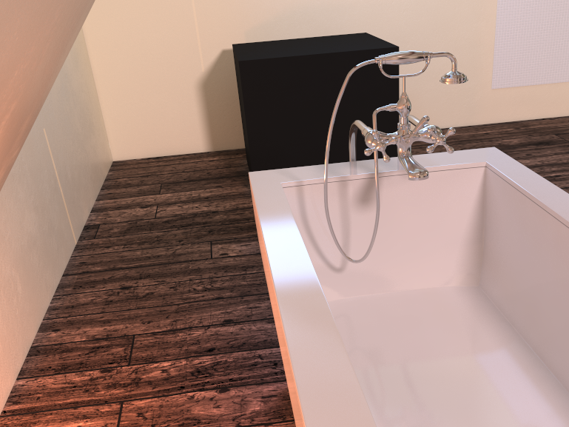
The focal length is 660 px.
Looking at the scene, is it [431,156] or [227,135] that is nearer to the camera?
[431,156]

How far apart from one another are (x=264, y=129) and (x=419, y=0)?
172 centimetres

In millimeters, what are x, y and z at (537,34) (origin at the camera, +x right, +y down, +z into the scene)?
(1829, -1289, 4818)

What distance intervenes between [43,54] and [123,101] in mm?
3052

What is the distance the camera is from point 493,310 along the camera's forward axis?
1879mm

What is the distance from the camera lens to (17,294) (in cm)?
240

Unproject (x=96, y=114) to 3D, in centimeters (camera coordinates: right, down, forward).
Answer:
(-126, -66, 449)

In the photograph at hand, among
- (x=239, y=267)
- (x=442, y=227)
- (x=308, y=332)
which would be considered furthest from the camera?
(x=239, y=267)

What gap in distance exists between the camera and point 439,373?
1.62 m

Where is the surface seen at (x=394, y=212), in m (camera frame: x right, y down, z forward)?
(0.33, 0.00, 2.00)

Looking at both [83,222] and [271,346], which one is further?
[83,222]

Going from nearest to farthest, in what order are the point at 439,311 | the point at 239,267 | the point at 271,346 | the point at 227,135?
1. the point at 439,311
2. the point at 271,346
3. the point at 239,267
4. the point at 227,135

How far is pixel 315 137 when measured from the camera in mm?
3772

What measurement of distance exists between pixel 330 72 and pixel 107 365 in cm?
207

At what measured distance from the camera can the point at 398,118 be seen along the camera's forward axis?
3781 millimetres

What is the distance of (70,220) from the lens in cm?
334

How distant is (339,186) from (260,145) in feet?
6.03

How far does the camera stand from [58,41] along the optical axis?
5.98ft

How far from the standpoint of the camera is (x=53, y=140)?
3.27 m

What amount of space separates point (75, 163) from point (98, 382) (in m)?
1.74

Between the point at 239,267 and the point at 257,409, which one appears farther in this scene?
the point at 239,267

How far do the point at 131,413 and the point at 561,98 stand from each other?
4.23 m

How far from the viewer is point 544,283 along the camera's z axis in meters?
1.66
